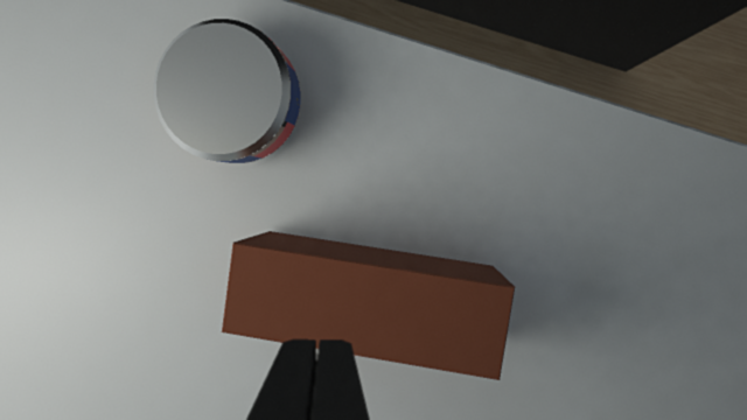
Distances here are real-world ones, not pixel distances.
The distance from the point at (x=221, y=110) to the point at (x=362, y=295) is 5.4 in.
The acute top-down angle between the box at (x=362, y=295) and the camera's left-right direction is 8 deg.
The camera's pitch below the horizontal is 85 deg.
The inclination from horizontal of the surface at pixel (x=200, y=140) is 0 deg.
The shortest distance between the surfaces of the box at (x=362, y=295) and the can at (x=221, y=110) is 1.9 in.
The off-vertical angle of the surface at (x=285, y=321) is 90 deg.
